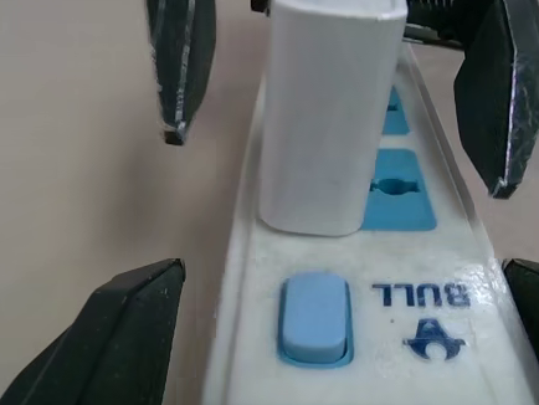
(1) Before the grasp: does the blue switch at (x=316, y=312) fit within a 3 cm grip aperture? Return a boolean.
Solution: true
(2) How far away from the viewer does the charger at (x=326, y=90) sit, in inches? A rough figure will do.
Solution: Somewhere near 3 in.
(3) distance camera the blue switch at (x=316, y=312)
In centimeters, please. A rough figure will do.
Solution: 9 cm from the camera.
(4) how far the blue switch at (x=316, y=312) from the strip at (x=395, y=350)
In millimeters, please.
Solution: ~15 mm
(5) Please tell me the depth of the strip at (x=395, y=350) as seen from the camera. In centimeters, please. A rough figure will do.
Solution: 8 cm from the camera.
